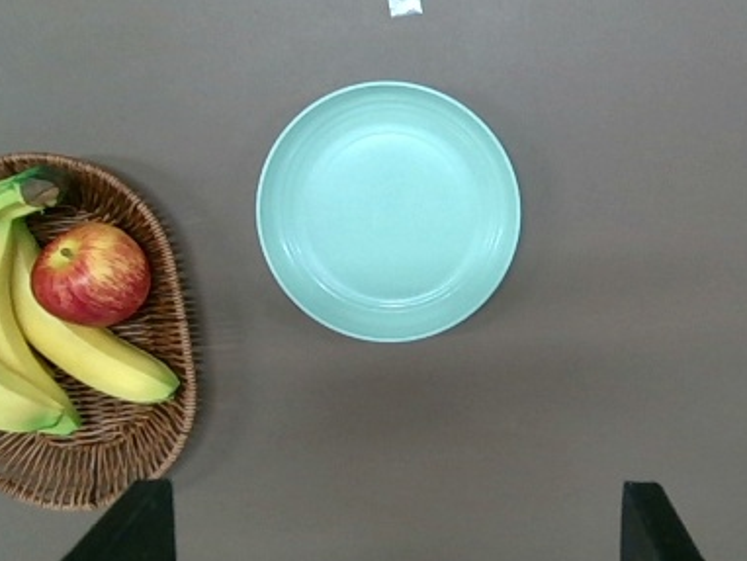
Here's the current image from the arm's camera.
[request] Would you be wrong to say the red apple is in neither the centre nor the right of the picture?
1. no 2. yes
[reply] 1. no
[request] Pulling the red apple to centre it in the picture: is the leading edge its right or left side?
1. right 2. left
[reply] 1. right
